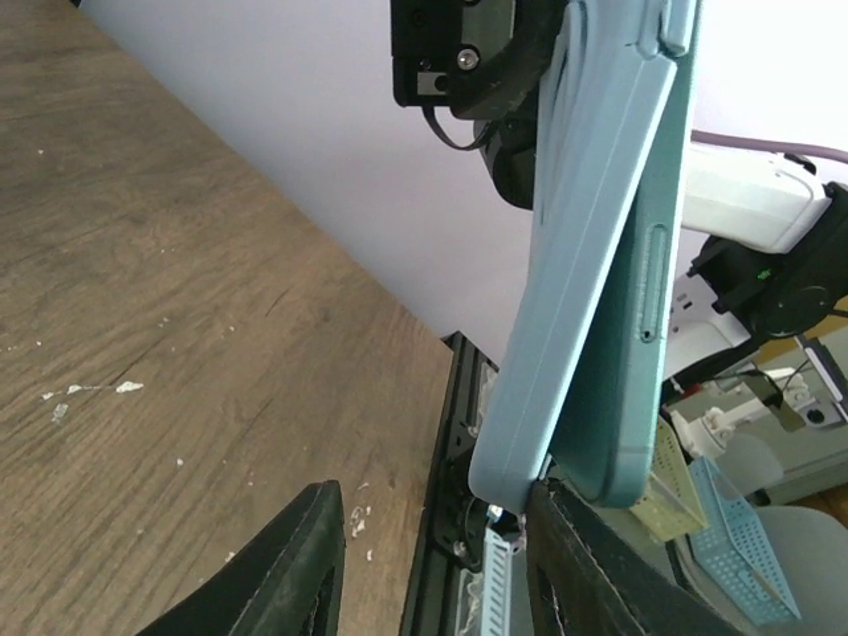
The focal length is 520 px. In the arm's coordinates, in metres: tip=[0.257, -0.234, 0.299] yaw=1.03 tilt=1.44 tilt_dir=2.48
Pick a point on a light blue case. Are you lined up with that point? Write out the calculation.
Light blue case: pixel (602, 100)
Where the gripper would land if lowered vertically: (432, 511)
Gap right in the picture ≈ -0.023 m, after correcting for the viewing angle (in raw pixels, the point is right of the landing spot)
Gap up in the picture ≈ 0.032 m
Picture right, in the arm's axes = (cos(yaw), sin(yaw)) = (cos(1.03), sin(1.03)) = (0.515, 0.857)
Picture up, in the arm's axes = (-sin(yaw), cos(yaw)) = (-0.857, 0.515)
Move = gap right × picture right + gap up × picture up = -0.023 × (0.515, 0.857) + 0.032 × (-0.857, 0.515) = (-0.039, -0.003) m
New position = tip + move = (0.257, -0.234) + (-0.039, -0.003) = (0.218, -0.237) m
Length of the move = √((-0.039)² + (-0.003)²) = 0.039 m
Lined up (within 0.02 m)? 0.039 ≥ 0.02, so no
